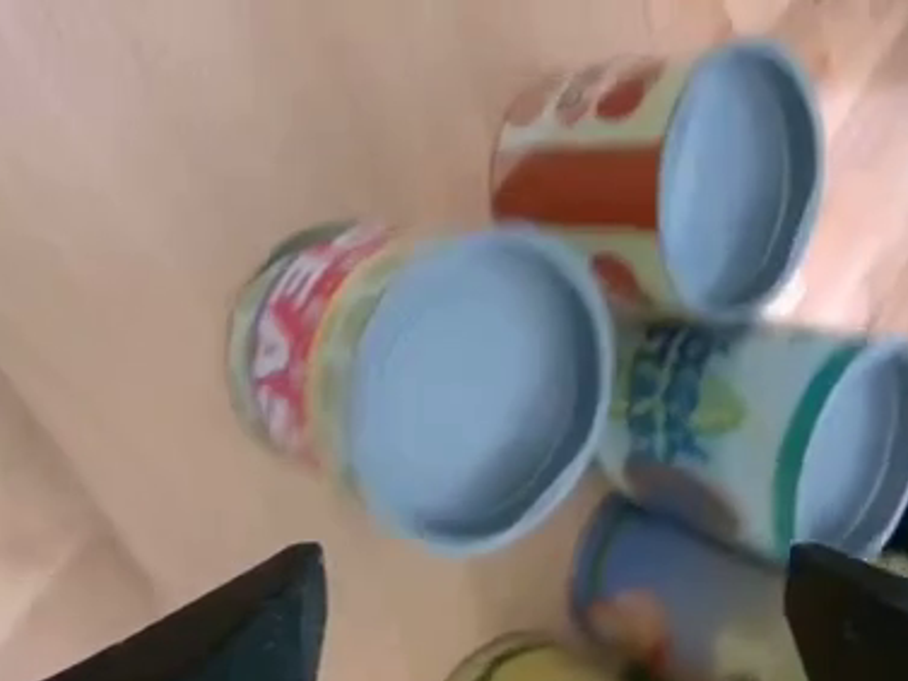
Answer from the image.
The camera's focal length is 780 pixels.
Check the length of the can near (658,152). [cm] 8.3
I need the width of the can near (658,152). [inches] 2.3
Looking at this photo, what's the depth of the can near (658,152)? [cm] 16.7
